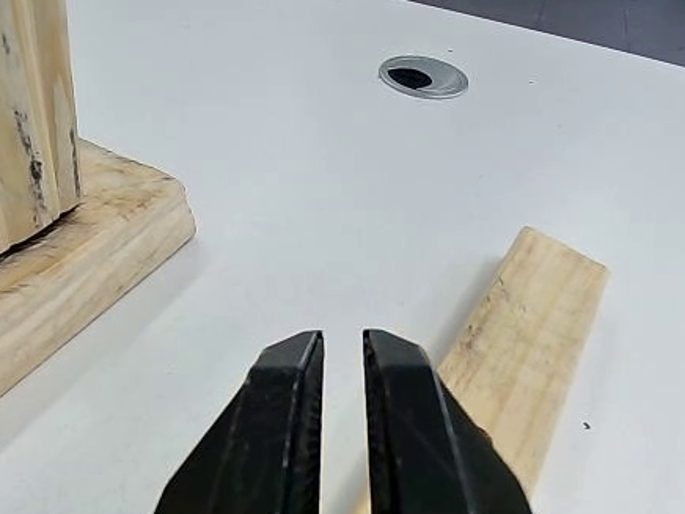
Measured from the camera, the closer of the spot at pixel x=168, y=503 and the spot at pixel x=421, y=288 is the spot at pixel x=168, y=503.
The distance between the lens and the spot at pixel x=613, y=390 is seventeen centimetres.
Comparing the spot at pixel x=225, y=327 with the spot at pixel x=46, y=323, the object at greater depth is the spot at pixel x=225, y=327.
